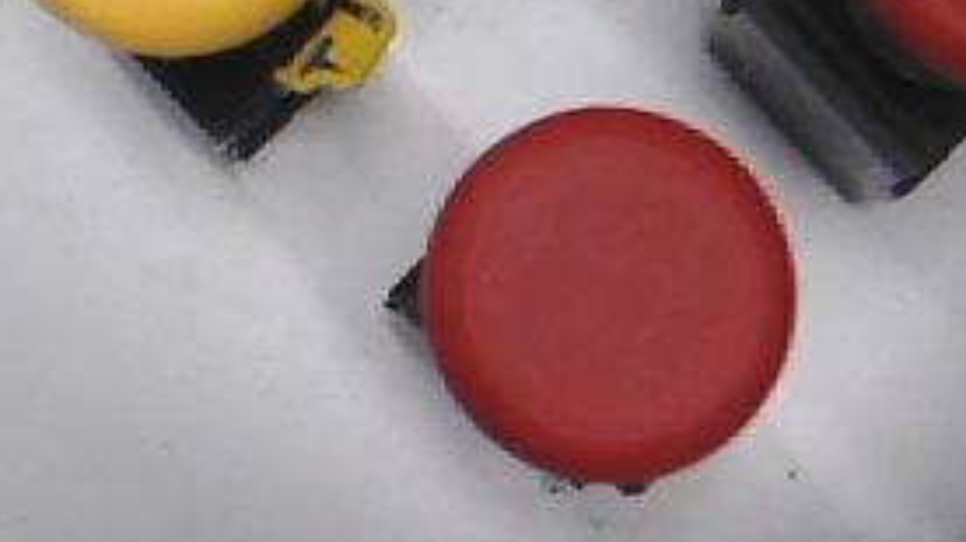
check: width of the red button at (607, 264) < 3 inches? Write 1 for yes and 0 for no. 1
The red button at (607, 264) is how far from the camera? That's 6.9 inches.
